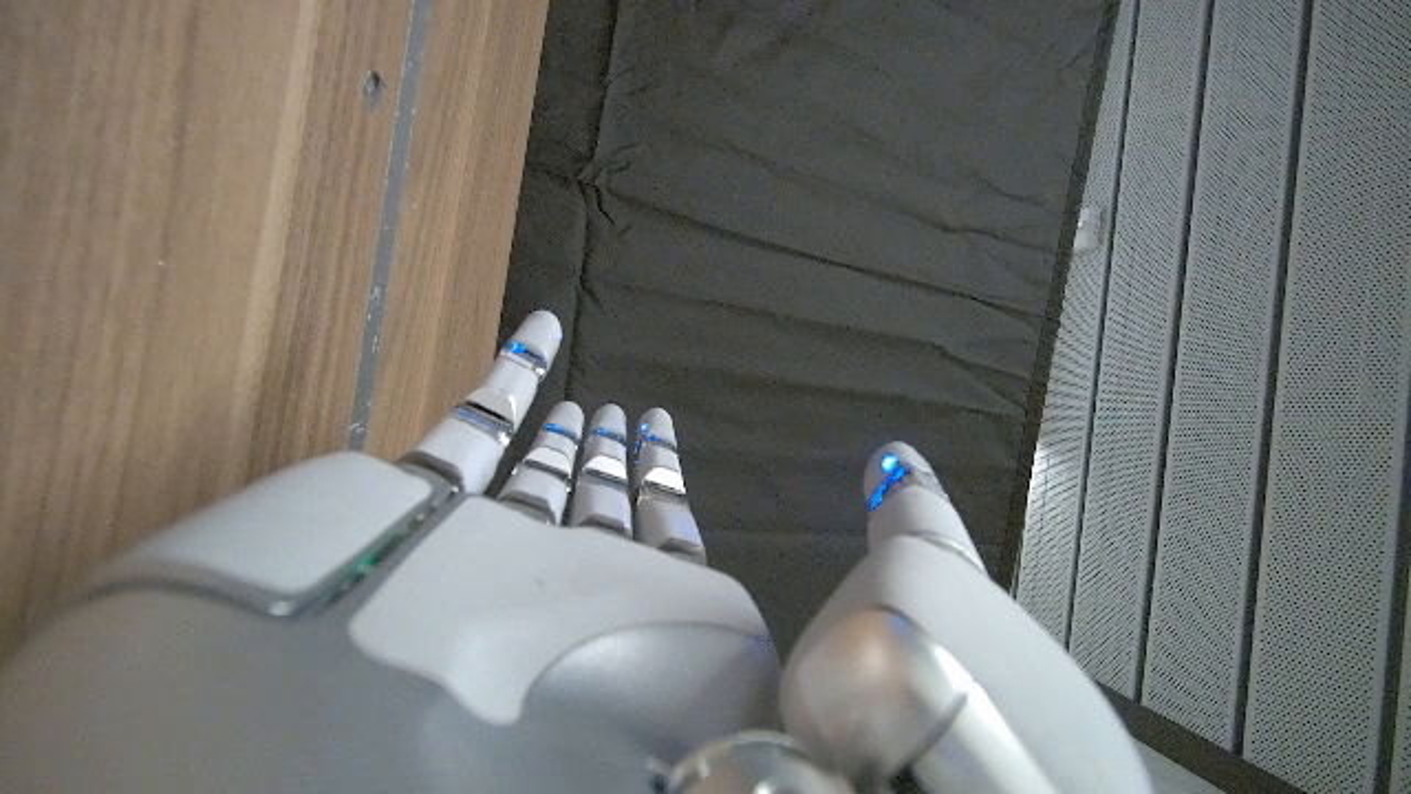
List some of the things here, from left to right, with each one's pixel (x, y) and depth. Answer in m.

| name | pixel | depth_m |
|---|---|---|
| brown wooden panel | [475, 98] | 0.337 |
| grey perforated metal panel | [1048, 550] | 1.519 |
| grey perforated metal panel | [1149, 230] | 1.345 |
| grey perforated metal panel | [1193, 656] | 1.137 |

